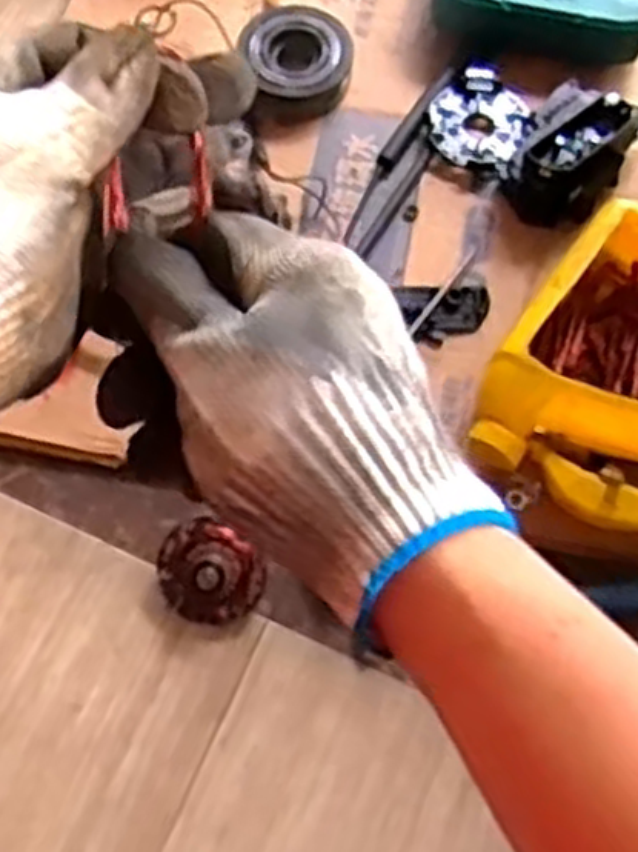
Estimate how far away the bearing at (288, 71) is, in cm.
97.2
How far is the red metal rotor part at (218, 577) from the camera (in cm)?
76.8
